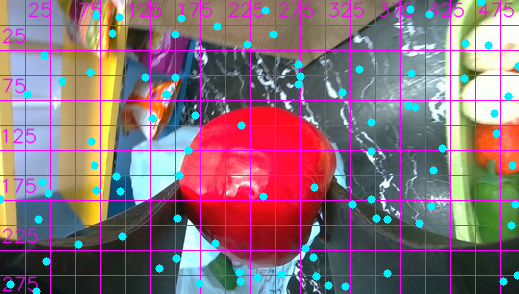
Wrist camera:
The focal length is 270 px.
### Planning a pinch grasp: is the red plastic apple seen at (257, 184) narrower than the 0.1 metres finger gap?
Yes

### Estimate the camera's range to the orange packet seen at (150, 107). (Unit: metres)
Depth: 0.487 metres.

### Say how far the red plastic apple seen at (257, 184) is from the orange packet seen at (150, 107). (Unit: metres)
It's about 0.444 metres.

